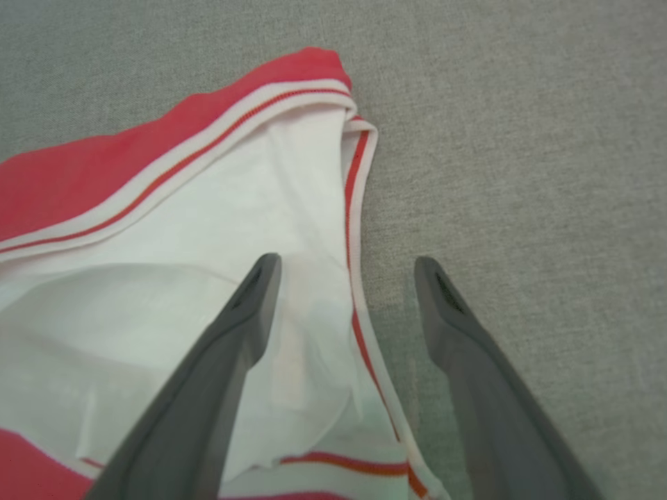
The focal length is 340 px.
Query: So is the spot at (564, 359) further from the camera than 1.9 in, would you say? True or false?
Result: True.
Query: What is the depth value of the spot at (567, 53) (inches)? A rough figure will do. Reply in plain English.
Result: The image puts the spot at (567, 53) at a depth of 5 in.
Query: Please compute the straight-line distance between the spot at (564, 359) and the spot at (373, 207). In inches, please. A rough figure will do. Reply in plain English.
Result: The vector from the spot at (564, 359) to the spot at (373, 207) has a length of 3 in.
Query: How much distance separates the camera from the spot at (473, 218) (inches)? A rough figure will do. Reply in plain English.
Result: The spot at (473, 218) is at a depth of 5 in.
